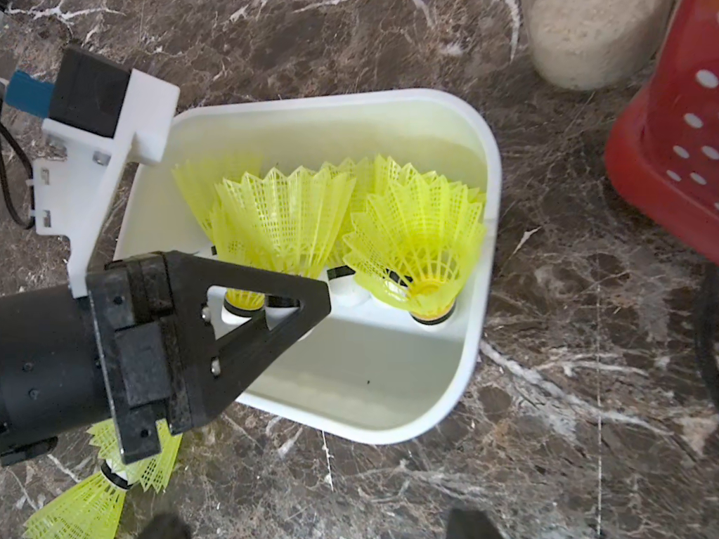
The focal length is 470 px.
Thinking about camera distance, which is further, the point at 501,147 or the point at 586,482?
the point at 501,147

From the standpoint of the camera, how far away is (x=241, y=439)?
317 millimetres

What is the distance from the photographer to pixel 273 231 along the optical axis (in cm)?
26.7

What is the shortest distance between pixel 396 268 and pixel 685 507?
159 millimetres

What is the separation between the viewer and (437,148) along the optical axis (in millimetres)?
254

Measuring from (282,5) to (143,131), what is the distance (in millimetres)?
248

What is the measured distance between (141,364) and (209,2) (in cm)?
37.8

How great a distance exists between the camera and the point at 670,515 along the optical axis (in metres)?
0.222

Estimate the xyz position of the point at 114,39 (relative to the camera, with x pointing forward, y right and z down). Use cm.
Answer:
(47.8, -26.2, -22.8)

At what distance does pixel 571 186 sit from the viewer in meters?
0.267

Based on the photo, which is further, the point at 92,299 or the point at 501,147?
the point at 501,147

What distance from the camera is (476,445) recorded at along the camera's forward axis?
0.258 meters

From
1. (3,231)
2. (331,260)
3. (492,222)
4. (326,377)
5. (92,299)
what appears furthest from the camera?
(3,231)

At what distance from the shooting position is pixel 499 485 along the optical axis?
250 mm

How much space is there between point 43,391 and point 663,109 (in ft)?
0.795

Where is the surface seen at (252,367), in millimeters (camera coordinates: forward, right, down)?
(203, -47, 40)

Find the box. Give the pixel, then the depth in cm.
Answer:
[447,402], 20.3 cm

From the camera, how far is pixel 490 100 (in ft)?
0.970
